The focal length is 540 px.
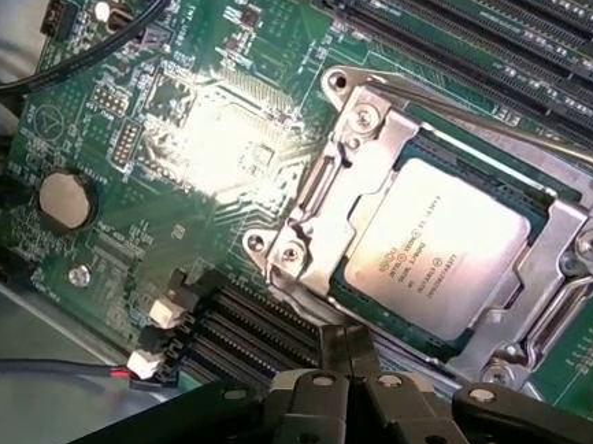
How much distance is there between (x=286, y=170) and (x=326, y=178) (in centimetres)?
1.5

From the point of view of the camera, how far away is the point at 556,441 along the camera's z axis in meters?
0.089

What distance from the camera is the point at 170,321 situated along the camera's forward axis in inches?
6.55

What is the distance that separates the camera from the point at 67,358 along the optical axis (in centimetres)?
18.4

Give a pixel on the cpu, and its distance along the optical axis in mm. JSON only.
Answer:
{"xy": [433, 248], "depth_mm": 149}

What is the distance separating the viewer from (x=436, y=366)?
16.0cm

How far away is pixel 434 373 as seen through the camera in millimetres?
161

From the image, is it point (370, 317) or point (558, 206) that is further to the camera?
point (370, 317)

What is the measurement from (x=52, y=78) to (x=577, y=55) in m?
0.140

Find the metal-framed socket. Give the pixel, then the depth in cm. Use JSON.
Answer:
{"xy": [317, 203], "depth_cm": 15.8}

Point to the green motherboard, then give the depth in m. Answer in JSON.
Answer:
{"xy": [207, 128], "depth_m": 0.170}

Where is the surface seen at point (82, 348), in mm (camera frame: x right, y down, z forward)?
(-75, 45, 192)

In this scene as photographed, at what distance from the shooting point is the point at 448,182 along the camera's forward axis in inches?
5.71

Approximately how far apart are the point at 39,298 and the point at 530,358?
169 mm

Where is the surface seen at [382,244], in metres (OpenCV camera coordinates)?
(0.025, 0.006, 0.154)

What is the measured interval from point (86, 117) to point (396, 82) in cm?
10.4

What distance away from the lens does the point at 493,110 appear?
0.143m

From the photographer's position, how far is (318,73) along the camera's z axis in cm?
15.6

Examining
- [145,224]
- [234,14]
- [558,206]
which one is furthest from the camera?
[145,224]

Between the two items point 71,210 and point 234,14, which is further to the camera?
point 71,210
